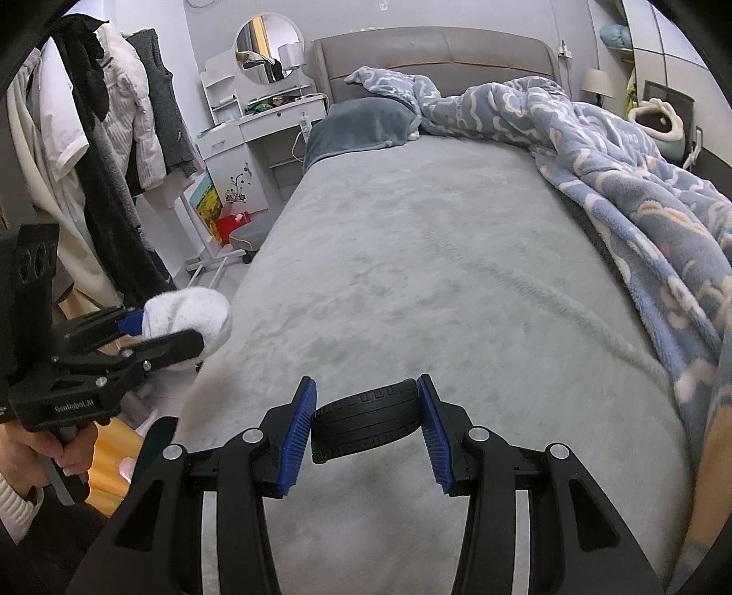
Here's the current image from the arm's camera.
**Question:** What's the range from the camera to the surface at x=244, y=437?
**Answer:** 0.072 meters

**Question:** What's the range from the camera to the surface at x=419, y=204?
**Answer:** 0.408 meters

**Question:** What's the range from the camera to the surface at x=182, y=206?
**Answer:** 1.089 meters

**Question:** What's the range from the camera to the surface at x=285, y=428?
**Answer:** 0.081 meters

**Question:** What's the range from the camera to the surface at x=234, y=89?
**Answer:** 1.216 meters

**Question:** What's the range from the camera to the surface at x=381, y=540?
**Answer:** 0.117 meters

